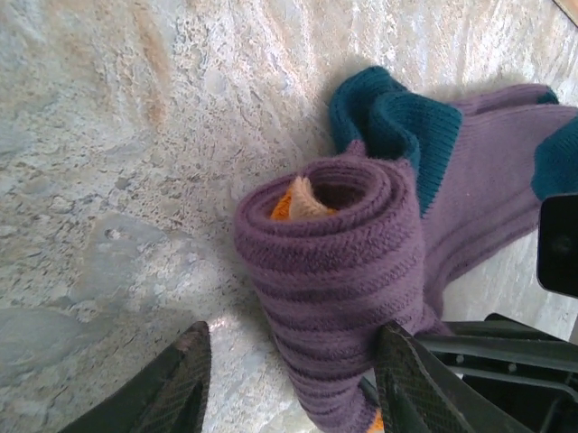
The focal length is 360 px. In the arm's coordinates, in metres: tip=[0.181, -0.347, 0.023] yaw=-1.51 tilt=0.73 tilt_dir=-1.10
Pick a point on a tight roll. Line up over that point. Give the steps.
Tight roll: at (339, 262)
Where the gripper would land: (292, 339)
Gap right in the picture ≈ 0.000 m
Gap up in the picture ≈ 0.027 m
Picture right, in the arm's axes = (cos(yaw), sin(yaw)) = (cos(-1.51), sin(-1.51)) = (0.061, -0.998)
Picture up, in the arm's axes = (-sin(yaw), cos(yaw)) = (0.998, 0.061)
Move = gap right × picture right + gap up × picture up = 0.000 × (0.061, -0.998) + 0.027 × (0.998, 0.061) = (0.027, 0.002) m
Goal = tip + move = (0.181, -0.347) + (0.027, 0.002) = (0.208, -0.345) m
Length of the move = √(0.027² + 0.002²) = 0.027 m
Lined up before moving (within 0.02 m)? 0.027 ≥ 0.02, so no
